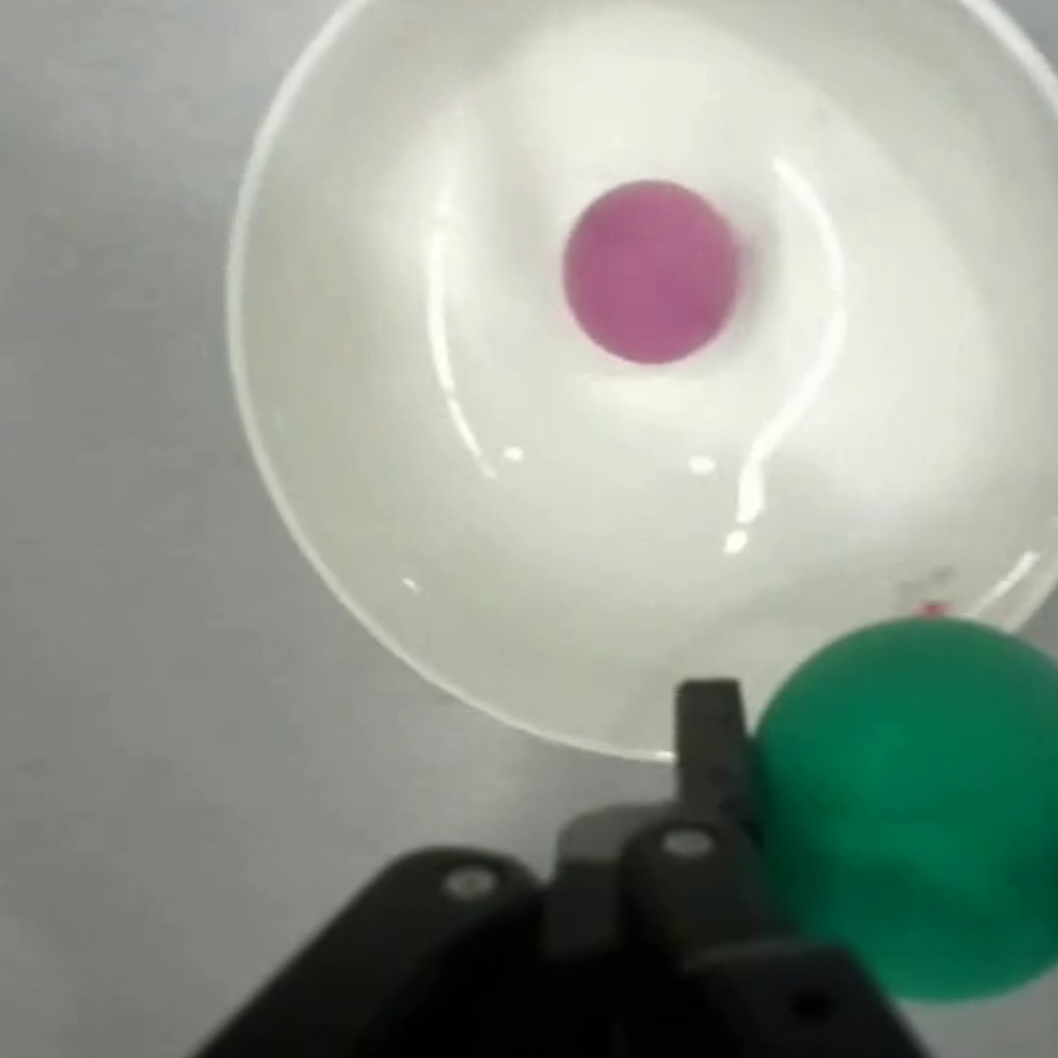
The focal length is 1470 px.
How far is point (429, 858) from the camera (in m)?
0.121
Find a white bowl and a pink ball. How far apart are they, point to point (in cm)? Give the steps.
White bowl: pixel (423, 361), depth ≈ 33.9 cm
Pink ball: pixel (654, 271), depth ≈ 31.4 cm
Offset across the image ≈ 5.5 cm
Depth offset = 33.9 − 31.4 = 2.5 cm
Total distance = √(offset across the image² + depth offset²) = √(5.5² + 2.5²) = 6.0 cm
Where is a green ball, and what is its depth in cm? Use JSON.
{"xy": [942, 810], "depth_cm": 14.2}
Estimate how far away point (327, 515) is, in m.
0.319
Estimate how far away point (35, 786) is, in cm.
44.9
